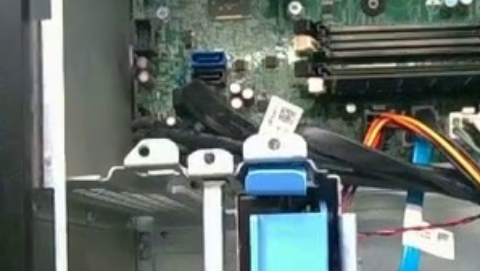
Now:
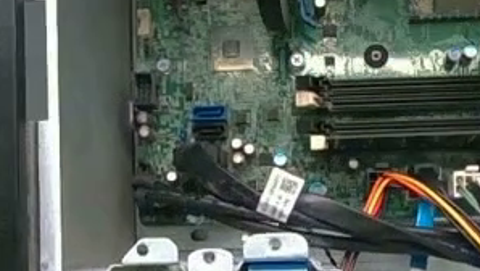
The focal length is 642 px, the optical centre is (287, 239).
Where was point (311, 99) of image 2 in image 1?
[309, 43]
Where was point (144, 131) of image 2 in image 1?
[143, 76]
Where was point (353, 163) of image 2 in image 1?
[350, 108]
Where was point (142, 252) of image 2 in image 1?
[143, 153]
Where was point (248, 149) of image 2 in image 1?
[247, 94]
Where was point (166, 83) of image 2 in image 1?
[165, 31]
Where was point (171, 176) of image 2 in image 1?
[170, 121]
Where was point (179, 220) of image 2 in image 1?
hidden
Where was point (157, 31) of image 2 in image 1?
out of view
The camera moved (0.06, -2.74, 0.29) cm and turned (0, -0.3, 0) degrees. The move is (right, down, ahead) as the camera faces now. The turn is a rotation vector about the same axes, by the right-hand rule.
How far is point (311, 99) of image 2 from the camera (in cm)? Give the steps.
In image 1: (309, 43)
Lens distortion: small
Corrected for the turn = (309, 43) rotated by (0, 0.3, 0) degrees = (312, 43)
Disparity in y = 43 − 99 = -56 px
Pixels from centre = 43 − 239 = -196 px
Depth = (focal length × move down − pixels from centre × move ahead) / disparity = (642 × (-2.74) − (-196) × 0.29) / (-56) = (-1759.08 − (-56.84)) / (-56) = -1702.24 / (-56) = 30.4 cm
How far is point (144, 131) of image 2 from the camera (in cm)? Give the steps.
In image 1: (143, 76)
Lens distortion: small
Corrected for the turn = (143, 76) rotated by (0, 0.3, 0) degrees = (147, 76)
Disparity in y = 76 − 131 = -55 px
Pixels from centre = 76 − 239 = -163 px
Depth = (focal length × move down − pixels from centre × move ahead) / disparity = (642 × (-2.74) − (-163) × 0.29) / (-55) = (-1759.08 − (-47.27)) / (-55) = -1711.81 / (-55) = 31.1 cm
